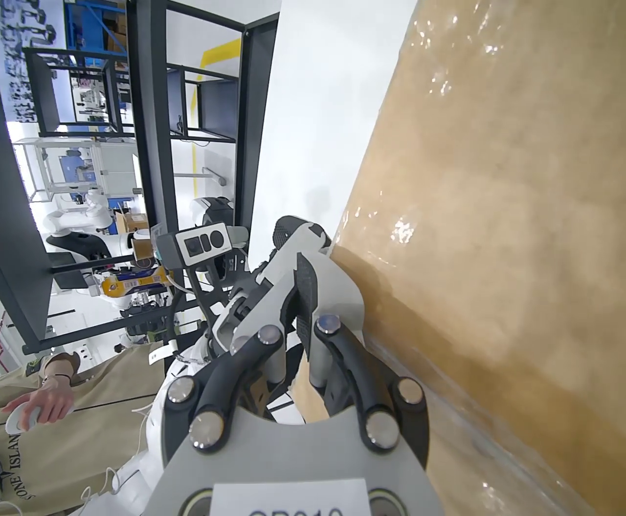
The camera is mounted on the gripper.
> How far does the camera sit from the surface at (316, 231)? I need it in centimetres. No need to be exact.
15 centimetres
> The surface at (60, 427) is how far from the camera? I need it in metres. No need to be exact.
0.55 metres
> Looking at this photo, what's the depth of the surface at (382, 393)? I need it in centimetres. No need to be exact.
7 centimetres
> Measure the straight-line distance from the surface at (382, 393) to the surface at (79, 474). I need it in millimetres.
852 millimetres
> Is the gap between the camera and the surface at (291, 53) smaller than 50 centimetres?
Yes
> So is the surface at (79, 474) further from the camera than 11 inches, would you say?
Yes
